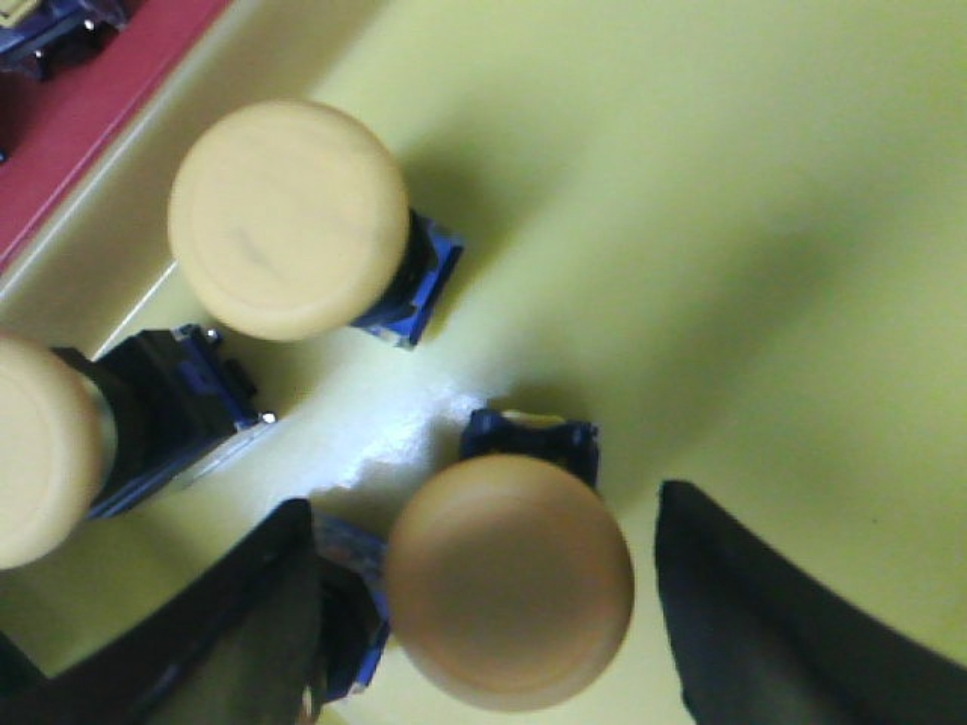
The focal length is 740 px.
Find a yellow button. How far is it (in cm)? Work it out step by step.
Position in the image: (290, 207)
Opposite edges: (169, 220), (408, 220)
Span in the image = 408 − 169 = 239 px
True span ≈ 3.9 cm
Distance from the camera = focal length × true span ÷ span in the image = 740 × 3.9 ÷ 239 = 12.1 cm
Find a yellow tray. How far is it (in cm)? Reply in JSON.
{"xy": [703, 197], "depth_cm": 18.5}
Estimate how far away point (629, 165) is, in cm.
18.7
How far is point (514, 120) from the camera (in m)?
0.191
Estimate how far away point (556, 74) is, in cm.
19.0
